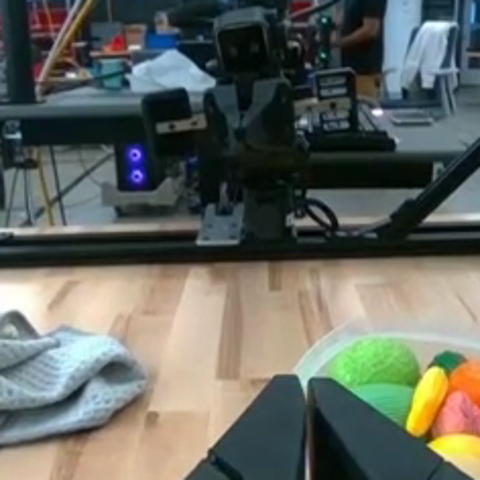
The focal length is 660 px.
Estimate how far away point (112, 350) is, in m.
0.471
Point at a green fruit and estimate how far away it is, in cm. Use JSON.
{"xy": [375, 363], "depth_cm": 42.0}
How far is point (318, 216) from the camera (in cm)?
76.7
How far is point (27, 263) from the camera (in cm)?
75.1
